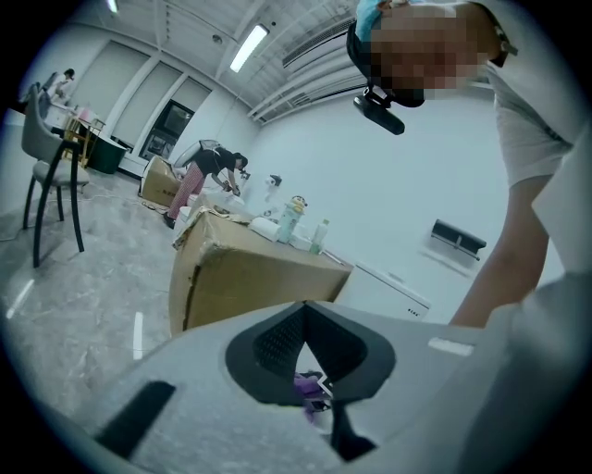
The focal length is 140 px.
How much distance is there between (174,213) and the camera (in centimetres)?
137.2

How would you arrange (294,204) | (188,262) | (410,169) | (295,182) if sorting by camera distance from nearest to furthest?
1. (188,262)
2. (294,204)
3. (410,169)
4. (295,182)

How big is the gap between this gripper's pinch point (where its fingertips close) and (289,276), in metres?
0.28

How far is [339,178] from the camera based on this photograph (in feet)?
3.75

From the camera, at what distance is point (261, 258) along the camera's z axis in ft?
0.97

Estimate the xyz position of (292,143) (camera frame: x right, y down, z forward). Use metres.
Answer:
(-0.120, -1.337, 1.837)

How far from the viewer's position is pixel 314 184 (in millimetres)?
1316

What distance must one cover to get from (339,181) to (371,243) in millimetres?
588

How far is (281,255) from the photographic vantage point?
377 mm

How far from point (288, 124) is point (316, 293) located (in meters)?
2.79

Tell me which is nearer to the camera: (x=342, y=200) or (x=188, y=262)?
(x=188, y=262)

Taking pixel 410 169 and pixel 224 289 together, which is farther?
pixel 410 169

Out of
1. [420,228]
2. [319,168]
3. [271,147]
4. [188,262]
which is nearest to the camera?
[188,262]

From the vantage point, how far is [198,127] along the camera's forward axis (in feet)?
7.51

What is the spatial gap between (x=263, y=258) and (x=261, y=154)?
109.95 inches

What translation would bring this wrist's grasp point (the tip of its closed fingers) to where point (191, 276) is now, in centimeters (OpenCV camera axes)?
(-21.3, 2.6, 10.9)

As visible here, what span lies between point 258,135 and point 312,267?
385.8cm

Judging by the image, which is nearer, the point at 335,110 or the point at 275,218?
the point at 275,218

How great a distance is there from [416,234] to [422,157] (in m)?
0.56

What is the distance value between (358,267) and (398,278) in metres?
0.19

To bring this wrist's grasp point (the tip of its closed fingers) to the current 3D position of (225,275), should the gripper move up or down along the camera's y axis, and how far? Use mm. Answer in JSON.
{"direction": "down", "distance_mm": 30}

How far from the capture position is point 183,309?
0.23 m

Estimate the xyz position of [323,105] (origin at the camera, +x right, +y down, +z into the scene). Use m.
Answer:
(0.343, -1.986, 1.681)

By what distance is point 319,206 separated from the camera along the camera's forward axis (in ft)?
3.92

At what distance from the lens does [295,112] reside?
2.18 metres

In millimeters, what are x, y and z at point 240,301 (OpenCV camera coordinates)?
(-149, 164, 307)

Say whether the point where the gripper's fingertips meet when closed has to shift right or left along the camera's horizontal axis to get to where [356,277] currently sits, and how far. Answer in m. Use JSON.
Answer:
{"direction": "right", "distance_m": 0.245}
